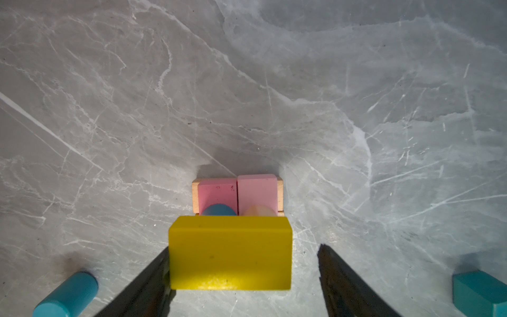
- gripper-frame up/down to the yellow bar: 1.0 centimeters up
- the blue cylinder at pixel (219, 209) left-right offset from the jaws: 1.9 centimeters to the left
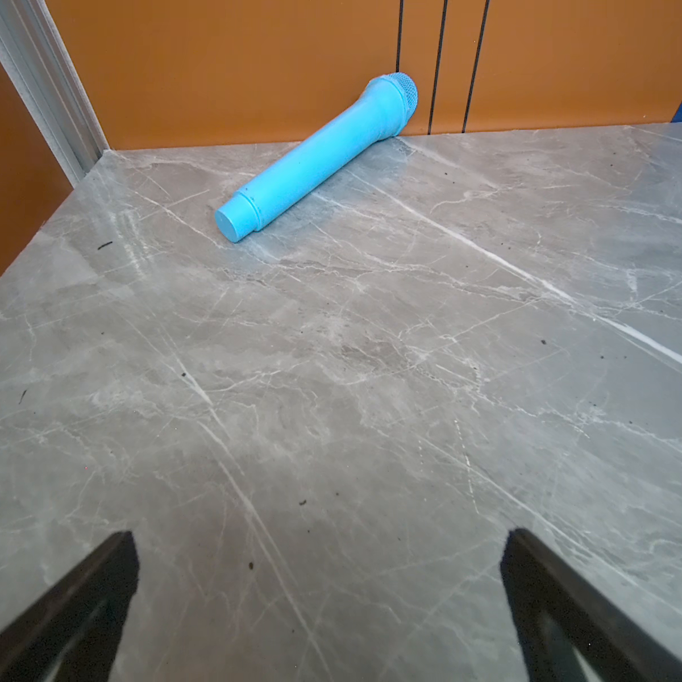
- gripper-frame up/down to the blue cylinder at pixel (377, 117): 9.7 centimeters up
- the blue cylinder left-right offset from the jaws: 5.5 centimeters to the right
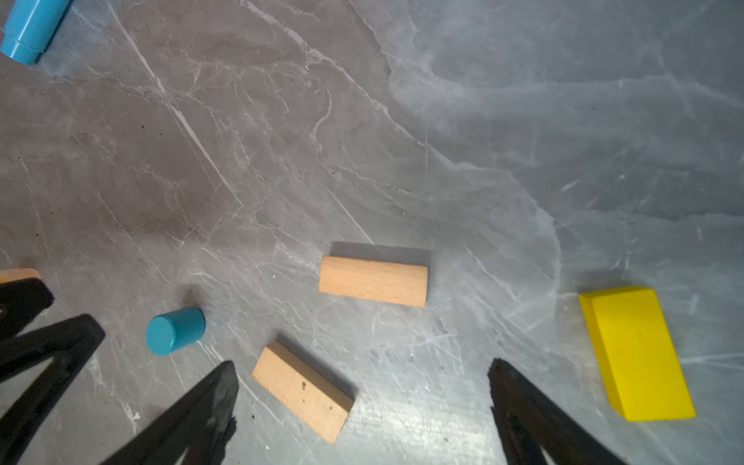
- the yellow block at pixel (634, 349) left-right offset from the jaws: 14.4 centimeters to the right
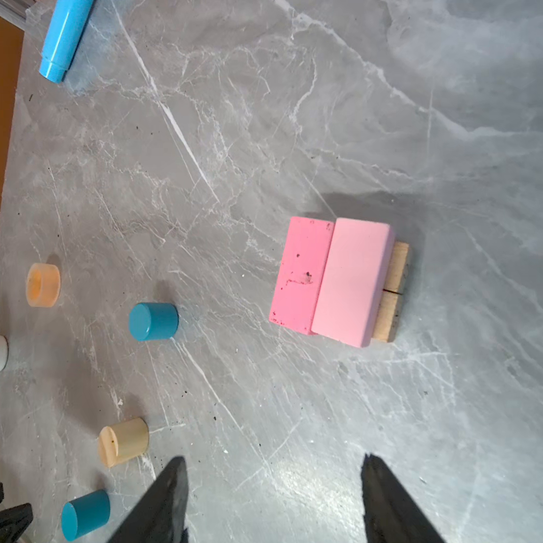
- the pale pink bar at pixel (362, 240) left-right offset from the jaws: 4.7 centimeters to the right
